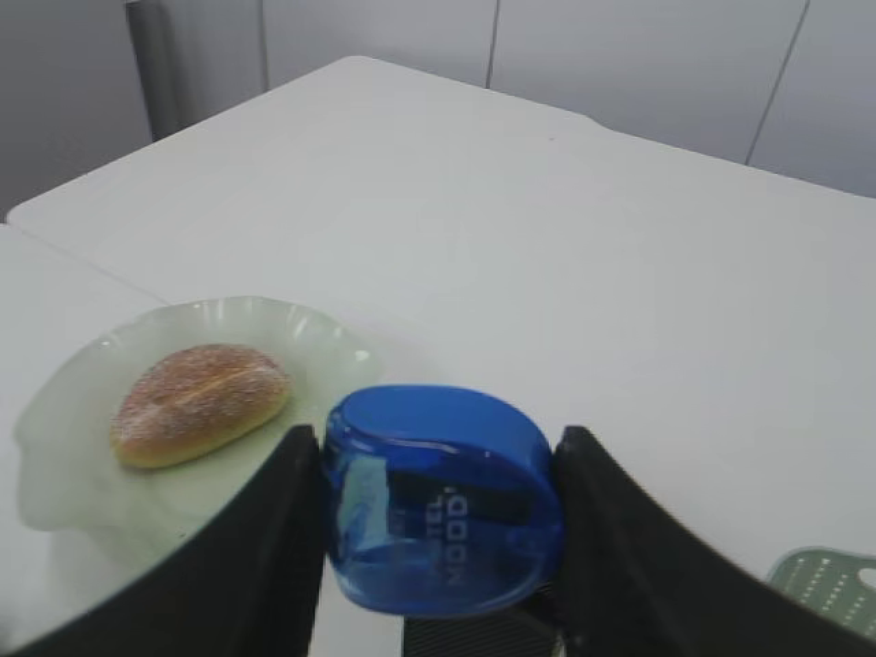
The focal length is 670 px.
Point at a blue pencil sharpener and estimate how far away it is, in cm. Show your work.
Position in the image: (445, 516)
Endpoints: (442, 386), (442, 616)
Size in the image = 616 - 386 = 230 px
Actual size ≈ 3.7 cm
Distance from the camera = focal length × actual size / size in the image = 670 × 3.7 / 230 = 10.8 cm
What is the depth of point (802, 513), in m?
0.45
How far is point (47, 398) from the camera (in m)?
0.43
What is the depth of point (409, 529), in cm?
10.6
